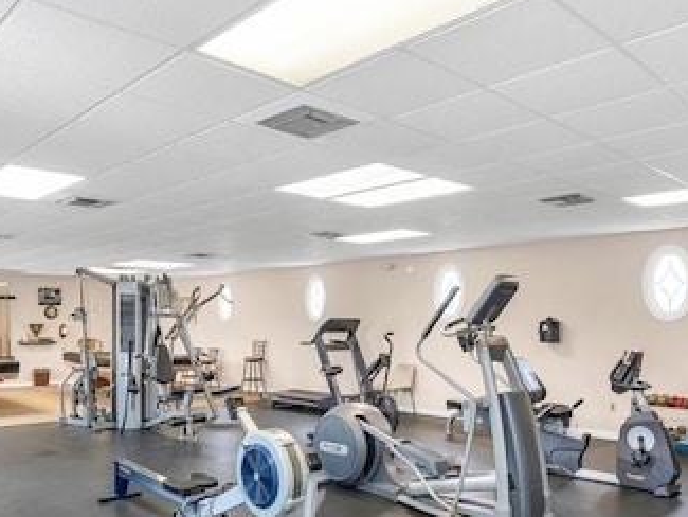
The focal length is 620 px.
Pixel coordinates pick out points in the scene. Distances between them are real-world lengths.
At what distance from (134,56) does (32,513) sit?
11.1 ft

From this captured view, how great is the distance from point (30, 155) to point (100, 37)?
76.6 inches

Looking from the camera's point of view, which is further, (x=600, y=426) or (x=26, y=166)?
(x=600, y=426)

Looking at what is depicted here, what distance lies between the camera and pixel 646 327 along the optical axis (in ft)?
23.7

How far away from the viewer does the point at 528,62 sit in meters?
2.73

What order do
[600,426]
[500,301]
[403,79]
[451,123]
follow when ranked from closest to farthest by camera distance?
[403,79], [451,123], [500,301], [600,426]

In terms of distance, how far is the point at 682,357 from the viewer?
6933 mm

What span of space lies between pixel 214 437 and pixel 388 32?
590 centimetres

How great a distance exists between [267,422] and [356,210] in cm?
398

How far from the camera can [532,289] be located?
828cm

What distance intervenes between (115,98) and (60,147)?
1.02 metres

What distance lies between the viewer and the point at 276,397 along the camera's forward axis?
1010 centimetres

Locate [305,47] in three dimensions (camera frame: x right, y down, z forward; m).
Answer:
(-0.16, -0.85, 2.65)

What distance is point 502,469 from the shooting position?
12.9 ft

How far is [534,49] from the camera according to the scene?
2.61 metres

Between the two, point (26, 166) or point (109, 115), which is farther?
point (26, 166)

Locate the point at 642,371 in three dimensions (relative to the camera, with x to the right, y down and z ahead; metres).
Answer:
(3.48, 1.34, 7.27)

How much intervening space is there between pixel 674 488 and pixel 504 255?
4.16m

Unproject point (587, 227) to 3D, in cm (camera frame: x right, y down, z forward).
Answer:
(269, -31, 705)

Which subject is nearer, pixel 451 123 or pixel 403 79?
pixel 403 79

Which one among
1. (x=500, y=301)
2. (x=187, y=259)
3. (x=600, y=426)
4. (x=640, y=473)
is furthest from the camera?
(x=187, y=259)

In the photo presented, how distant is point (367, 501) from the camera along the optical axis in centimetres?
472

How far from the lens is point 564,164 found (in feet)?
14.2
